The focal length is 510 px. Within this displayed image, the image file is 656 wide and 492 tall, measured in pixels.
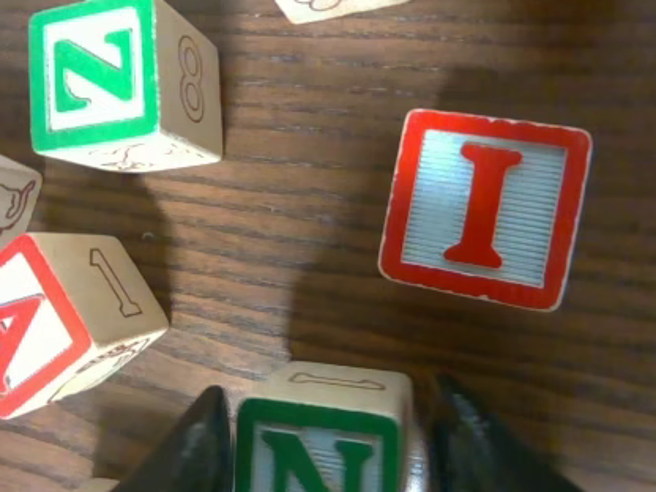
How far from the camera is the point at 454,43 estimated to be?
11.5cm

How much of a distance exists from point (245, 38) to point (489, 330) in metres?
0.09

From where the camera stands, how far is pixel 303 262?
0.398ft

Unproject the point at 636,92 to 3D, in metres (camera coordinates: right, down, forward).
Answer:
(0.064, -0.032, 0.106)

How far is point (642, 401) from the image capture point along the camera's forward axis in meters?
0.10

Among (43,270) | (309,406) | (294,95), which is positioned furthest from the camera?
(294,95)

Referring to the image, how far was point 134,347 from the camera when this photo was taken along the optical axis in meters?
0.12

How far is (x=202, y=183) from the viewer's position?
0.13 meters

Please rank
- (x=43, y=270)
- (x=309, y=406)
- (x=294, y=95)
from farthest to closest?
(x=294, y=95) > (x=43, y=270) > (x=309, y=406)

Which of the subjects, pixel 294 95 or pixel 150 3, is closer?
pixel 150 3

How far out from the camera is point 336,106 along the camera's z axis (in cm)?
12.0

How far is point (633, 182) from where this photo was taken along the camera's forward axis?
10.6 cm

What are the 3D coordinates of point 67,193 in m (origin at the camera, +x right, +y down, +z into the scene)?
(-0.071, -0.014, 0.136)

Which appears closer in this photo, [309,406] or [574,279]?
[309,406]

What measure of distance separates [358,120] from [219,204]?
39 mm

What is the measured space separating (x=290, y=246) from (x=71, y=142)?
0.05m

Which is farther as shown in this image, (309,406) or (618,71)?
(618,71)

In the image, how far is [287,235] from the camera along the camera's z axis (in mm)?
122

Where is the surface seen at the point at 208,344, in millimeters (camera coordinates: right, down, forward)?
(-30, 24, 126)

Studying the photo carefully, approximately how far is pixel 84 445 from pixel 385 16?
13.2 cm

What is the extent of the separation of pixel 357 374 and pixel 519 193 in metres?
0.05

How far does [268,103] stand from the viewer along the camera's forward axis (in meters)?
0.12

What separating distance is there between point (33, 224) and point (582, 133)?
0.441 feet
